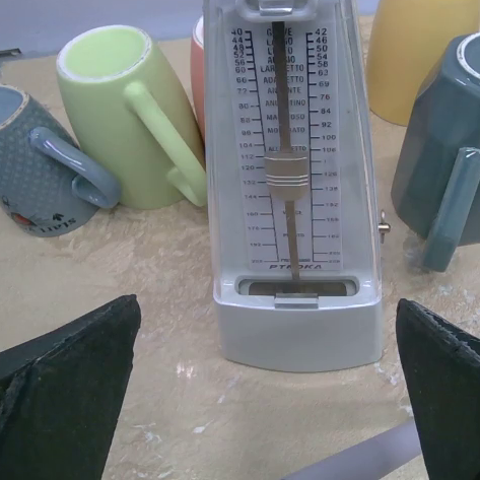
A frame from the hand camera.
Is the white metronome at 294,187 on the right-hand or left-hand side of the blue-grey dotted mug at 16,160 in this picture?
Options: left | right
right
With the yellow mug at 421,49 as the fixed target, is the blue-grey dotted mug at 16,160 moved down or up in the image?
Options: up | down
up
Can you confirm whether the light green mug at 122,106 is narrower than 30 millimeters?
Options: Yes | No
No
